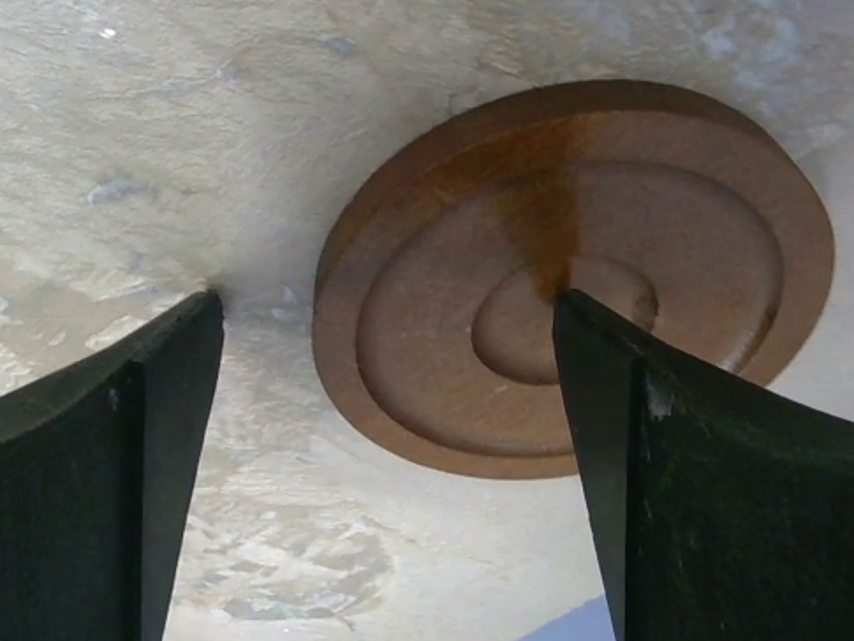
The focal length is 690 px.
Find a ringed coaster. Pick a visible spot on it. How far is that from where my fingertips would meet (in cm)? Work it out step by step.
Where the fingertips would meet: pixel (386, 303), depth ≈ 15.0 cm
Ringed coaster: pixel (640, 194), depth ≈ 12.8 cm
Ahead = object depth − fingertip depth = 12.8 − 15.0 = -2.2 cm
Right of the fingertips ≈ 4.7 cm
Down from the fingertips ≈ -2.2 cm
Total distance = √(ahead² + right² + down²) = √((-2.2)² + 4.7² + (-2.2)²) = 5.6 cm
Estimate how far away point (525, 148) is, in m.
0.120
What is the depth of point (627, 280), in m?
0.144
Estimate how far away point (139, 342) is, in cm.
11.1
